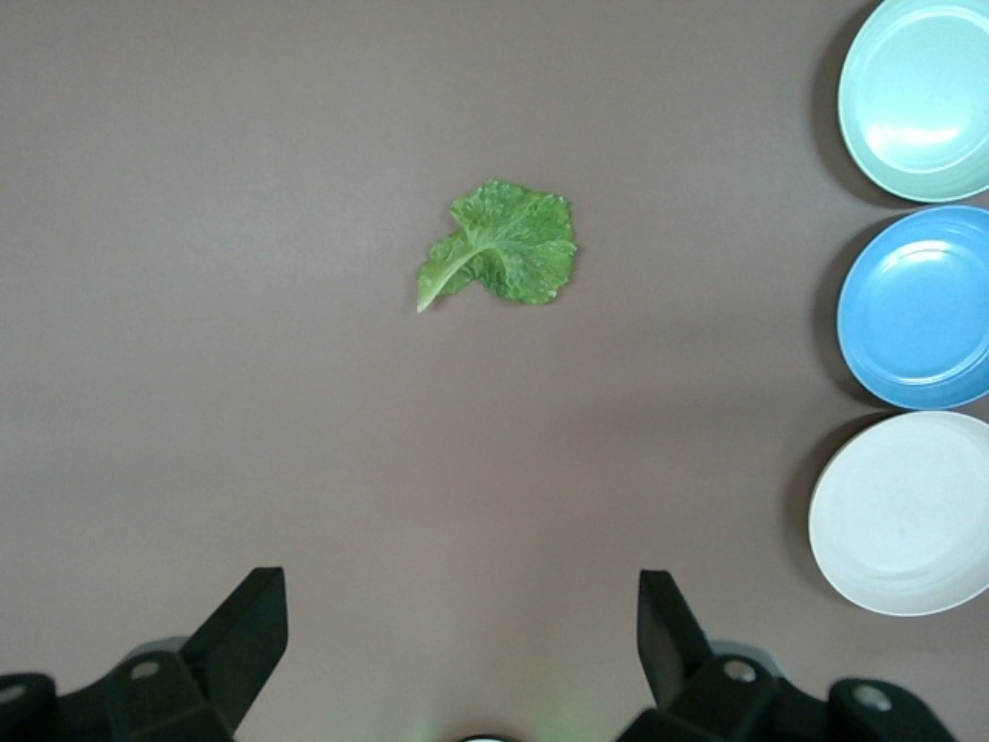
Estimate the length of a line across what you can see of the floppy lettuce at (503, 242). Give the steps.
Actual size: about 13.5 cm
Endpoints: (434, 247), (573, 238)
Size in the image = sqrt((573 - 434)^2 + (247 - 238)^2) = 139 px
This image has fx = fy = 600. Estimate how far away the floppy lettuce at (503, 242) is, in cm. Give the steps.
Distance = focal length * actual size / size in the image = 600 * 13.5 / 139 = 58.3 cm
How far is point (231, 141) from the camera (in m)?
0.572
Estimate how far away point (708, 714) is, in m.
0.095
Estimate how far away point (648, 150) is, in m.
0.571
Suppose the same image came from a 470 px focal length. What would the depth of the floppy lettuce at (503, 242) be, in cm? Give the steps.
Distance = focal length * actual size / size in the image = 470 * 13.5 / 139 = 45.6 cm
